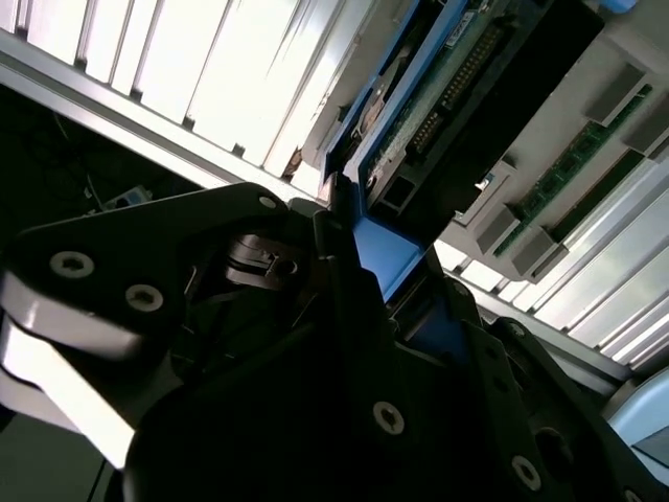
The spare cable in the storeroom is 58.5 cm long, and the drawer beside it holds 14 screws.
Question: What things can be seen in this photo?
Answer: A black gripper, blue holders, circuit boards, grey fixtures and a slatted metal surface

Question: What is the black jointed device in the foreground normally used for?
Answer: It is used for gripping and holding objects.

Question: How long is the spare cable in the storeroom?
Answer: 58.5 cm

Question: More than 10 inches between the camera and pixel (436, 259)? True or false?
Answer: false

Question: Range to the blue bracket located at (386, 256), in inches?
Answer: 4.9 inches

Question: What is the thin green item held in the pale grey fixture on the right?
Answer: A green circuit board, like a memory module

